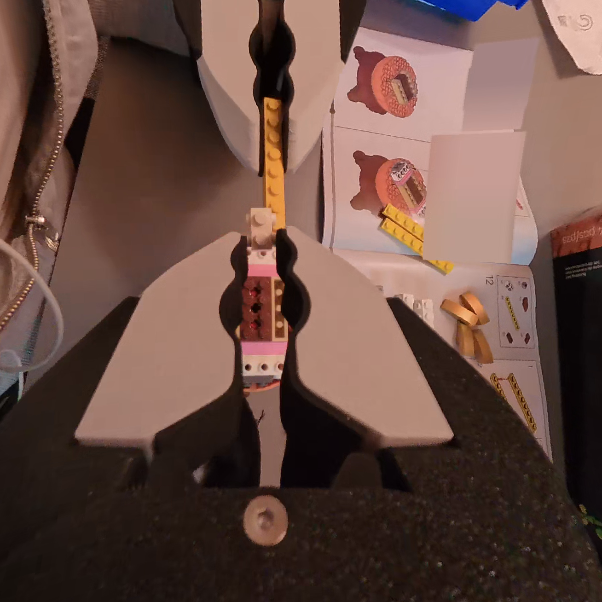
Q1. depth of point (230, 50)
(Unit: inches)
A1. 5.8 inches

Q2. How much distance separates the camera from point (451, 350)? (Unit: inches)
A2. 3.3 inches

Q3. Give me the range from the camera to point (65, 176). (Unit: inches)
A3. 8.6 inches

